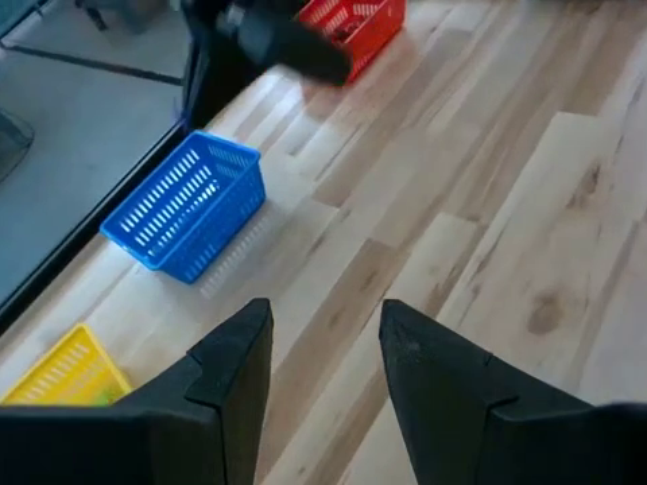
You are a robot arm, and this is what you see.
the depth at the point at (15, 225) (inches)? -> 87.5 inches
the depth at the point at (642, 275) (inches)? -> 12.3 inches
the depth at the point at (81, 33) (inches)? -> 145.0 inches
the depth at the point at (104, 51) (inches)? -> 127.8 inches
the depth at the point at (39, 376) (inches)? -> 13.9 inches
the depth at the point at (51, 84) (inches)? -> 126.5 inches
